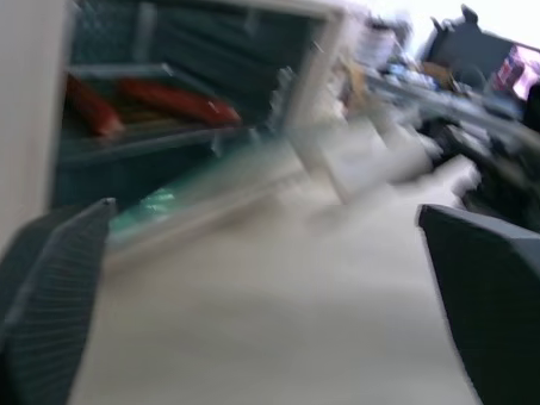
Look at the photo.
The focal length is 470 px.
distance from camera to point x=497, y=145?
330 mm.
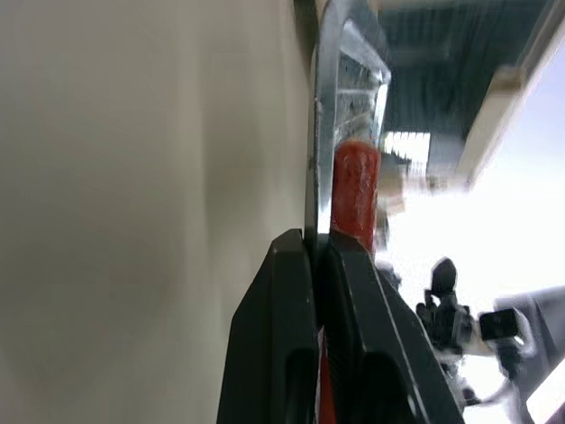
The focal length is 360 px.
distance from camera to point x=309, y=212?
80 mm.
